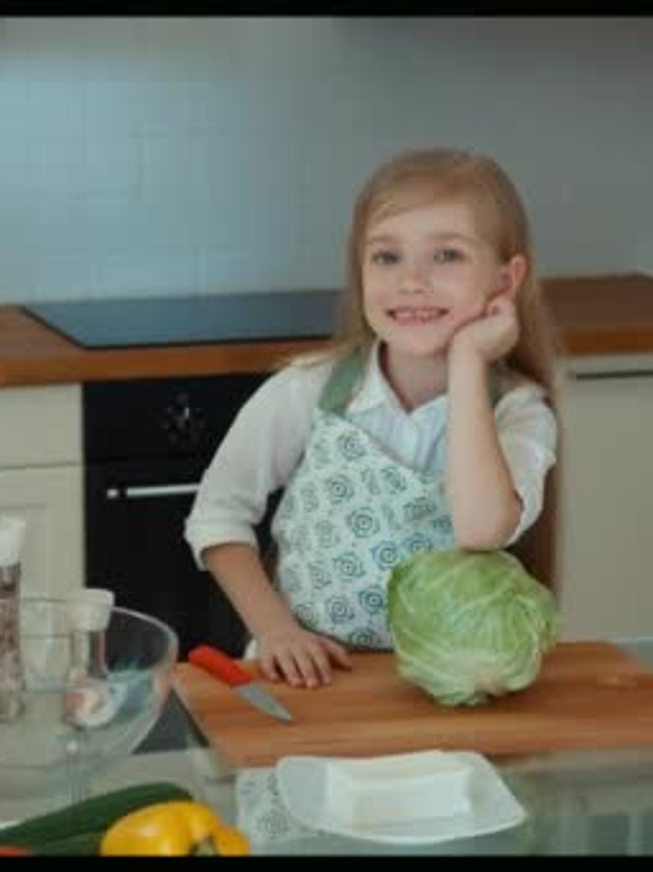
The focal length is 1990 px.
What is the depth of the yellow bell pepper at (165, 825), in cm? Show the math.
Opposite edges: (100, 843), (249, 843)
Real size across the view ≈ 8.0 cm
Apparent size = 249 − 100 = 149 px
Depth = focal length × real size ÷ apparent size = 1990 × 8.0 ÷ 149 = 106.8 cm
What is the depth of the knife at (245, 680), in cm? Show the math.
Opposite edges: (192, 648), (292, 719)
Real size across the view ≈ 9.5 cm
Apparent size = √((292 − 192)² + (719 − 648)²) = 123 px
Depth = focal length × real size ÷ apparent size = 1990 × 9.5 ÷ 123 = 153.7 cm
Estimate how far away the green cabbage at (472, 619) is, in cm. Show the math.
Opposite edges: (387, 627), (557, 627)
Real size across the view ≈ 12.5 cm
Apparent size = 557 − 387 = 170 px
Depth = focal length × real size ÷ apparent size = 1990 × 12.5 ÷ 170 = 146.3 cm
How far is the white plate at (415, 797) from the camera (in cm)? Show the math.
Opposite edges: (281, 804), (514, 794)
Real size across the view ≈ 14.7 cm
Apparent size = √((514 − 281)² + (804 − 794)²) = 233 px
Depth = focal length × real size ÷ apparent size = 1990 × 14.7 ÷ 233 = 125.5 cm
